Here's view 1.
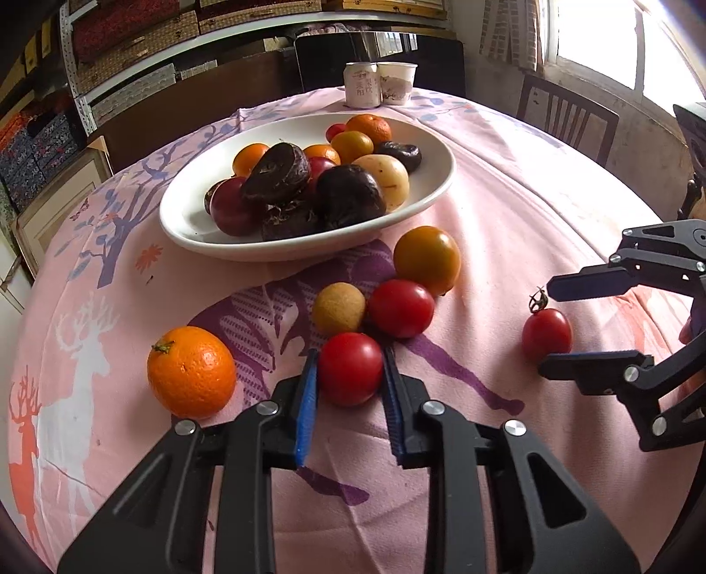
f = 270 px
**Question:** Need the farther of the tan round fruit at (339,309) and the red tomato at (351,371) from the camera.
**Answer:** the tan round fruit

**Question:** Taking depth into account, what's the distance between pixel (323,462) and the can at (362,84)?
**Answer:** 50.5 cm

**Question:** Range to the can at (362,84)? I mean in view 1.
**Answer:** 36.7 cm

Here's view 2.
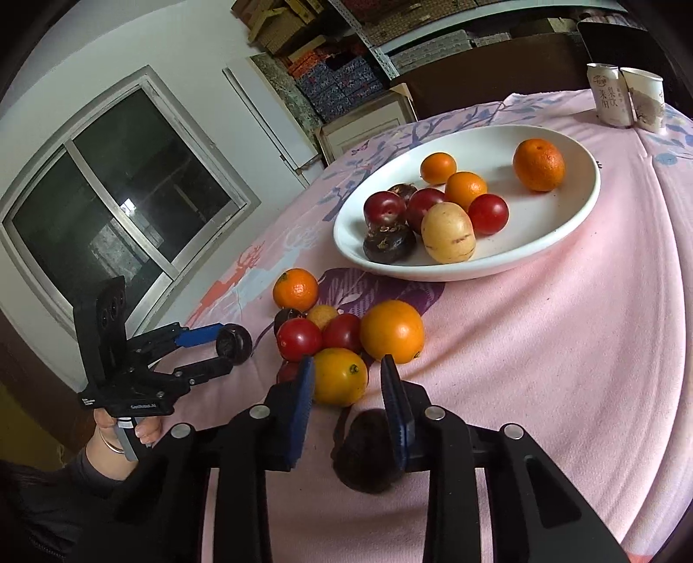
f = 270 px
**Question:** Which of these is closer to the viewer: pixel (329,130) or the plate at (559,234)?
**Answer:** the plate at (559,234)

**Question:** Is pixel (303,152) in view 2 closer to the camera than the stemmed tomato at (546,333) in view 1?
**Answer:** no

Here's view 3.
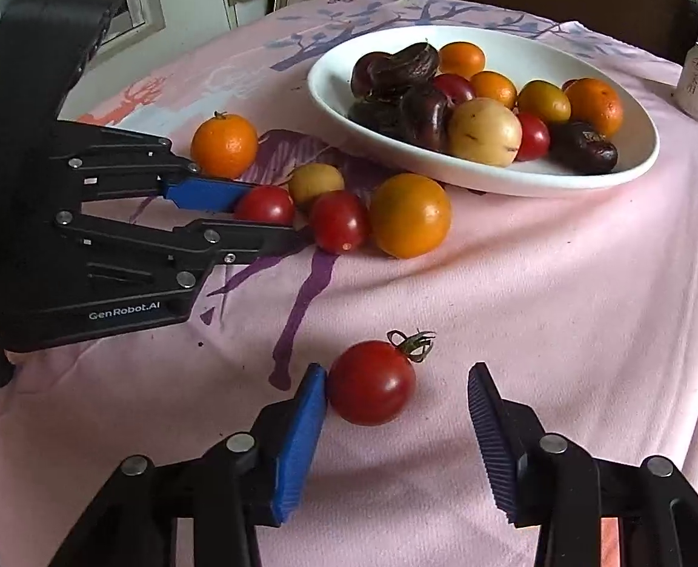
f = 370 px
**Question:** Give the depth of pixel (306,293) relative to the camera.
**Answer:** 16.8 cm

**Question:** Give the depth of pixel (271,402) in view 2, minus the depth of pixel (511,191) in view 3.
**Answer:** -7.6 cm

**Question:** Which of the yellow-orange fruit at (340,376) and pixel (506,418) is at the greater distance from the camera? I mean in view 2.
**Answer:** the yellow-orange fruit at (340,376)

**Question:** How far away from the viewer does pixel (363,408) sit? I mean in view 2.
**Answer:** 14.8 cm

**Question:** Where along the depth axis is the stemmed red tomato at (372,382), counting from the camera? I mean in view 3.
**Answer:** 11.2 cm

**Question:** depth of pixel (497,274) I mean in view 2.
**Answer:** 15.7 cm

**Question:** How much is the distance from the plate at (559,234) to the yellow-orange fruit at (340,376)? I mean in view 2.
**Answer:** 14.3 cm

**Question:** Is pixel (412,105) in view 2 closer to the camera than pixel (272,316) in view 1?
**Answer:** no

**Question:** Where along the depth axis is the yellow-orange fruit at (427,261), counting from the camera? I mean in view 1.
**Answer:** 13.0 cm

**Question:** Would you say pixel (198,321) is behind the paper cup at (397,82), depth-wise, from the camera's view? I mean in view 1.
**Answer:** no

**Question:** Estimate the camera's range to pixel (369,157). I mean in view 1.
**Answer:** 16.2 cm

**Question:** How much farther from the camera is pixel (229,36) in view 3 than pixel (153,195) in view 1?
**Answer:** 17.6 cm

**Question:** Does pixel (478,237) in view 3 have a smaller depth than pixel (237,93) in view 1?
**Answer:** yes

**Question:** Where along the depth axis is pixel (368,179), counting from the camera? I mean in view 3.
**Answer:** 21.2 cm

